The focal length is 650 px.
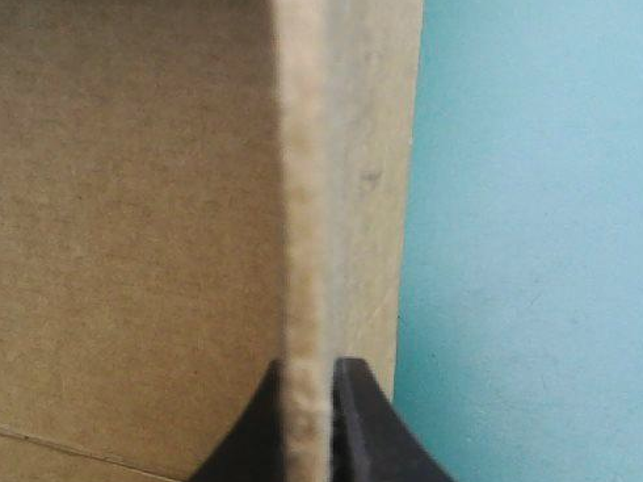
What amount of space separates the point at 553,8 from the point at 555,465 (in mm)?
269

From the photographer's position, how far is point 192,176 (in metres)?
0.192

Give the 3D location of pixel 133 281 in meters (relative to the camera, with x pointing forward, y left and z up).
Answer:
(0.207, 0.060, -0.013)

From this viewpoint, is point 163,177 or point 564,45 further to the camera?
point 564,45

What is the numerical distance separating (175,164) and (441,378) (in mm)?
215

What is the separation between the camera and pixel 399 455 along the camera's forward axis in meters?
0.086

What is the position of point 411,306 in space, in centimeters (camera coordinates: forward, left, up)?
(36.7, -5.1, -3.7)

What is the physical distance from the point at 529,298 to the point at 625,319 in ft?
0.155

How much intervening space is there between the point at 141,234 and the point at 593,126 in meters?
0.284

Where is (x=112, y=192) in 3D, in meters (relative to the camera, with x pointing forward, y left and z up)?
(0.199, 0.065, 0.015)

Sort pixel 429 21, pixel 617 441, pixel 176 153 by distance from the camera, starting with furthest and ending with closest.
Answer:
pixel 429 21
pixel 617 441
pixel 176 153

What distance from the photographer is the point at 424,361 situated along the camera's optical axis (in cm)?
35.6

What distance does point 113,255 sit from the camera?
206mm

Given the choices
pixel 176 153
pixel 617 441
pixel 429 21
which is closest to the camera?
pixel 176 153

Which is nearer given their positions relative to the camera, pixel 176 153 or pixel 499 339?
pixel 176 153

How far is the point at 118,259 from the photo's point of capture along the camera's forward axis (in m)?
0.205

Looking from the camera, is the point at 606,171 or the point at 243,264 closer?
the point at 243,264

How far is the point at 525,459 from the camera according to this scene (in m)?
0.330

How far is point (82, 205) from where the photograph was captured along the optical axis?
0.203m

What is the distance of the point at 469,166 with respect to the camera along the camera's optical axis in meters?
0.387

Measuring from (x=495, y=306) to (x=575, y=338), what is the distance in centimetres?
4.3

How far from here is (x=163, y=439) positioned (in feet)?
0.723

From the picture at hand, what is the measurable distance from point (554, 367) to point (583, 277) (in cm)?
5.1
